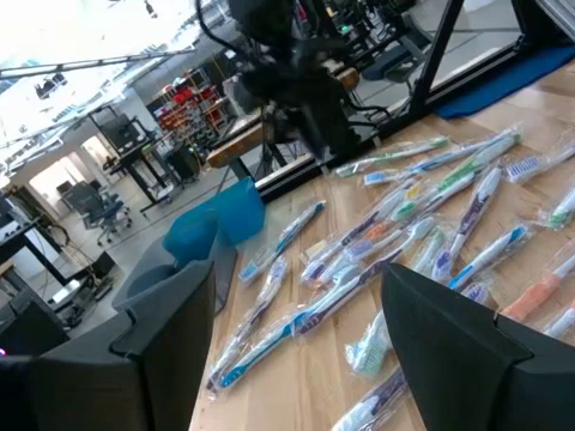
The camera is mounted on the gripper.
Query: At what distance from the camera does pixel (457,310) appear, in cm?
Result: 7.7 centimetres or so.
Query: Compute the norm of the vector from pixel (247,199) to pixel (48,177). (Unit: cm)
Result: My estimate is 413.5 centimetres.
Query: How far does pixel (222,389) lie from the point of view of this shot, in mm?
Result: It's roughly 343 millimetres from the lens.
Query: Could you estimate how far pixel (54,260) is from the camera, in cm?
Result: It's 349.4 centimetres away.
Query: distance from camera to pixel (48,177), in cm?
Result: 395.2 centimetres or so.
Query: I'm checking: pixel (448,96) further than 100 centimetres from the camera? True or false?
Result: false
